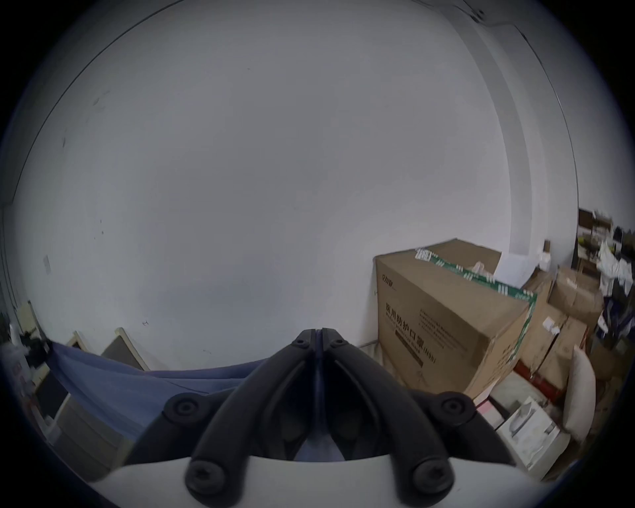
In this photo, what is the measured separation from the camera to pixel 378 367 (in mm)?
67

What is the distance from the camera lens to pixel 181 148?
53.8 centimetres

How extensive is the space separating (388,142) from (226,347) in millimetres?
1181

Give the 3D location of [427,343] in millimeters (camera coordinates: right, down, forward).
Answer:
(339, 276, 474)

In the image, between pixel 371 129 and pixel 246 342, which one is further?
pixel 246 342

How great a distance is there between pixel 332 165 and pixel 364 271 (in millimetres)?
456

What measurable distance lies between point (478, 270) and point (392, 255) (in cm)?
37.5

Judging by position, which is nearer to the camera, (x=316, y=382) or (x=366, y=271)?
(x=316, y=382)

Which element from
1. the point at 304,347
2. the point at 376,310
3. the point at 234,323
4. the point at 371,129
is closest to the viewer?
the point at 304,347

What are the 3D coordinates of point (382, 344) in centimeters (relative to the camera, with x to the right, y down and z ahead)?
(32.8, 45.2, 84.2)

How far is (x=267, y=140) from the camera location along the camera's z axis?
0.598 m

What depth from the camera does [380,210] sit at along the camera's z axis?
28.92 inches

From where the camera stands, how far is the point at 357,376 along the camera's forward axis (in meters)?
0.064

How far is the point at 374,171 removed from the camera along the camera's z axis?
687mm

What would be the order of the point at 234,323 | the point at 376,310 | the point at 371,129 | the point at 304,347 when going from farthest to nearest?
the point at 376,310
the point at 234,323
the point at 371,129
the point at 304,347

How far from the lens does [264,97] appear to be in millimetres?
544

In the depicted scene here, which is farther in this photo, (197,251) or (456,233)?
(456,233)

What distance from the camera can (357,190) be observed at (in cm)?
69.9

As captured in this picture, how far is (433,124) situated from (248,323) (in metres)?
1.281

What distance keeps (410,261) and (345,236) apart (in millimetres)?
287

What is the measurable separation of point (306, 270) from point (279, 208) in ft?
0.867

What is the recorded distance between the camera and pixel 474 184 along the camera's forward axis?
2.547 feet

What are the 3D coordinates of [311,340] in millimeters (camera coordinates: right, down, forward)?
(-3, 46, 93)
